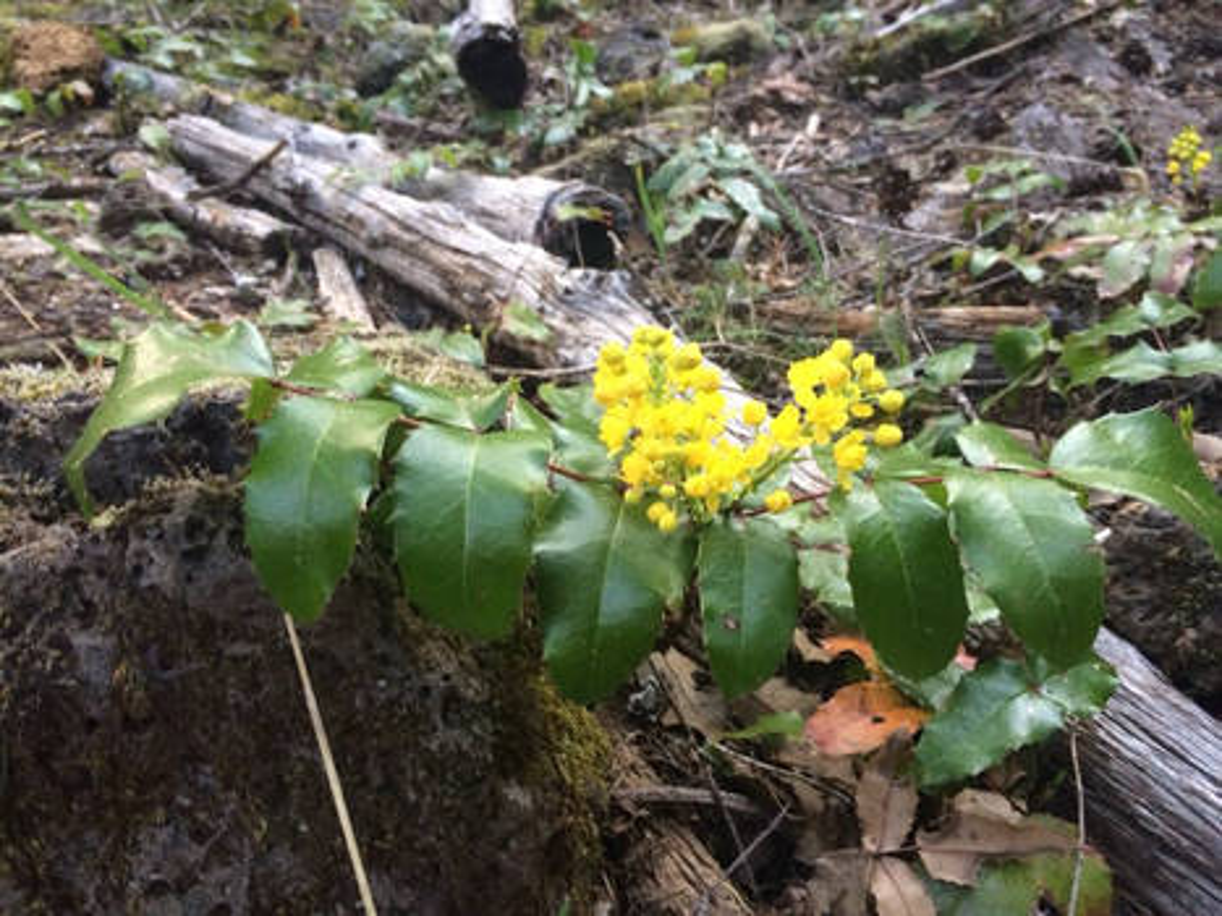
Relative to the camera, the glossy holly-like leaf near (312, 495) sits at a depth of 32.1 cm.
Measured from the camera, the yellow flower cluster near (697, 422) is 34.4 cm away.
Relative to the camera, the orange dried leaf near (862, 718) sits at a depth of 41.0 cm.
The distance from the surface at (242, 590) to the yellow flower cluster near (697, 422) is 13.7 cm.
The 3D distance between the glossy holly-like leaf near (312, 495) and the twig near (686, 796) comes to 16.0 cm.
